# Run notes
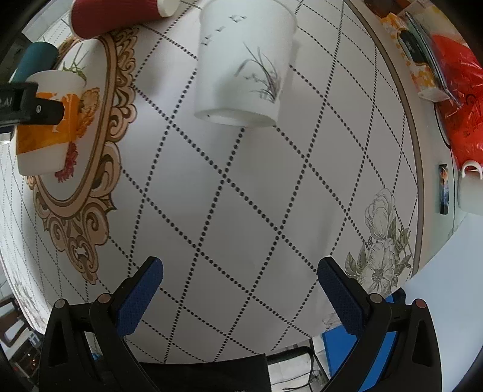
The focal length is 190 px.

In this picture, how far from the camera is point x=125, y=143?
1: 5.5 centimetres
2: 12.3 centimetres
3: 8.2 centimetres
2
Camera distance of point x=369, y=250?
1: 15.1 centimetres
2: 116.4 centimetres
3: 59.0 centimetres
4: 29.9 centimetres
1
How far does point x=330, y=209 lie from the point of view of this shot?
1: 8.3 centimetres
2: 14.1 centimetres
2
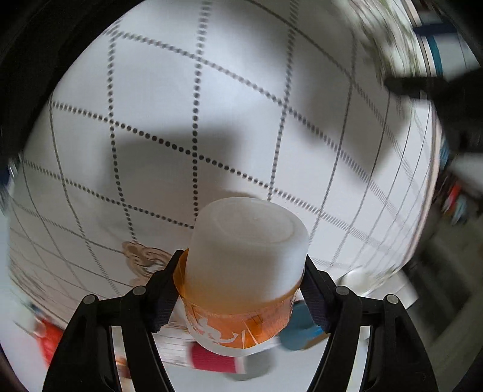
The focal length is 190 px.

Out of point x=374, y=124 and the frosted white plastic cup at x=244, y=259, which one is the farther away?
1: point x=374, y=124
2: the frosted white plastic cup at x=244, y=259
1
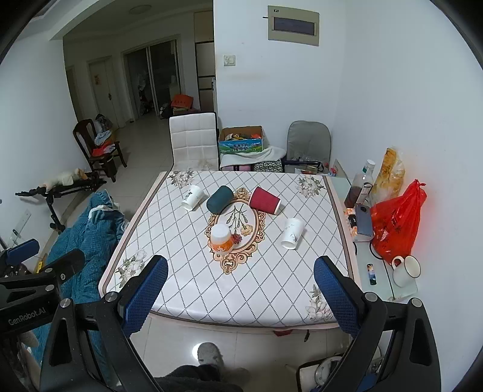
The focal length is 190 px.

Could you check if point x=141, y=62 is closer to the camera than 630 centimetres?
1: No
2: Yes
2
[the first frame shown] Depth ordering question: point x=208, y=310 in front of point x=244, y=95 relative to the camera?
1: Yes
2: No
2
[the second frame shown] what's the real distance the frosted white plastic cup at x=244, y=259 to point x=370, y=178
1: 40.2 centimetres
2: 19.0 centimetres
2
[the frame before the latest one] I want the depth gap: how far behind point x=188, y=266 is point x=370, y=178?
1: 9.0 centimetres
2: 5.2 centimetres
1
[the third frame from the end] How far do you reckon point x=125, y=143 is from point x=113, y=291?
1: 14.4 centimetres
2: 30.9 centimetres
1
